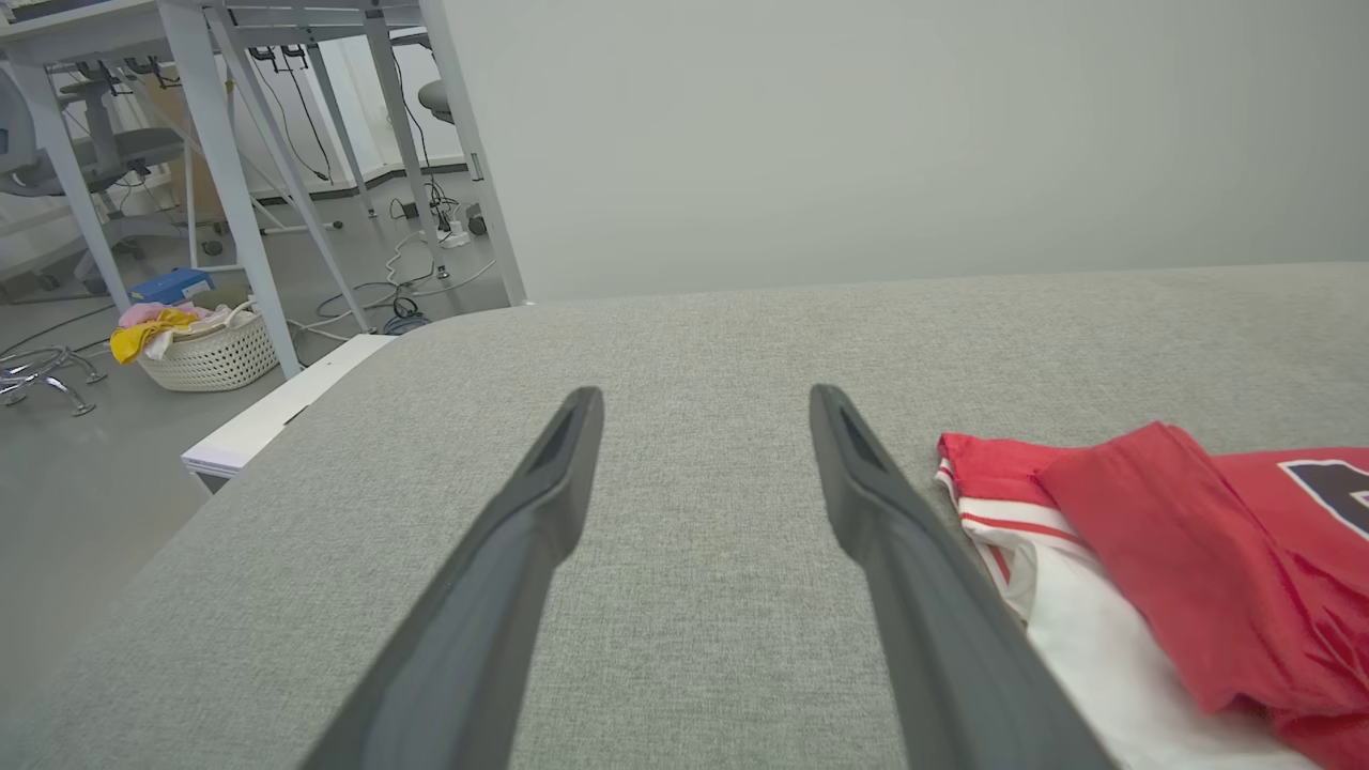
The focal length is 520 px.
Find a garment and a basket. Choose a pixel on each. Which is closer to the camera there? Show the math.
Garment: pixel (1228, 536), depth ≈ 14.8 cm
Basket: pixel (216, 359), depth ≈ 109.8 cm
Compare the depths: 14.8 < 109.8
Closer to the camera: garment
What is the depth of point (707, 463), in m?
0.276
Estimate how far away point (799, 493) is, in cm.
25.2
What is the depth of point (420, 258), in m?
1.790
